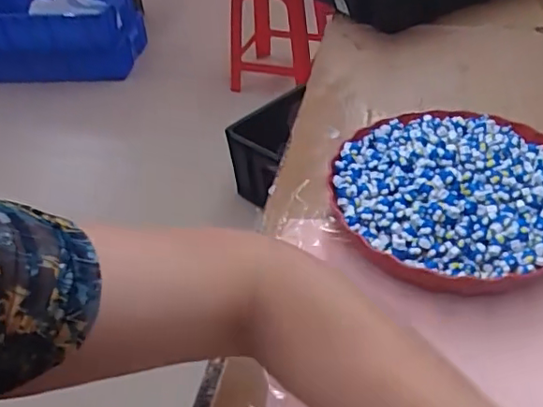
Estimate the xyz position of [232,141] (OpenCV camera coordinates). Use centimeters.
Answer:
(-11.8, -19.0, 173.7)

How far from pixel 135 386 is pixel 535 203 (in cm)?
46.5

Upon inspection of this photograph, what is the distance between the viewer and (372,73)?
2.650 feet

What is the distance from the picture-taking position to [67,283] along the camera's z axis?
25.2cm

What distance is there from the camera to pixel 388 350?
0.923 feet

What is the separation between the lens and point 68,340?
0.255 metres

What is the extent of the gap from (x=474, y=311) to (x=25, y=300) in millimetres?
349

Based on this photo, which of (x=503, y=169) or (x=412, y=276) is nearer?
(x=412, y=276)

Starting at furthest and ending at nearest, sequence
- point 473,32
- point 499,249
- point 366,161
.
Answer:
point 473,32 > point 366,161 > point 499,249

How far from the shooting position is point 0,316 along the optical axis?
0.230 metres

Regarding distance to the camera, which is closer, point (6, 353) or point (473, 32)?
point (6, 353)

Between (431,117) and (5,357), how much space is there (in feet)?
1.598

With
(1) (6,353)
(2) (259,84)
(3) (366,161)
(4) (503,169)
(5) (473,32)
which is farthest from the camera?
(2) (259,84)

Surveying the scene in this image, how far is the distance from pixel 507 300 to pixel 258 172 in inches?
52.77

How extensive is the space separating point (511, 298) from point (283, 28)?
2.367 meters

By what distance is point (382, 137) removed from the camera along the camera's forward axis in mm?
581

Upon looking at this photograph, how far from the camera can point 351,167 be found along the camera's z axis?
21.77 inches

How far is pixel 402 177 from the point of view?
1.645 ft

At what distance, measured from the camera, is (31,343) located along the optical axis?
0.245 m

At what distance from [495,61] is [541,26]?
7.02 inches

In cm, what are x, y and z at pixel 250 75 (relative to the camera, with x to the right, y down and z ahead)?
(-9.2, -57.0, 250.1)

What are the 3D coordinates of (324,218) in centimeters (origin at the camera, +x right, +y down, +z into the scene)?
(5.5, 1.5, 57.3)

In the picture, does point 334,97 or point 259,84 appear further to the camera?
point 259,84
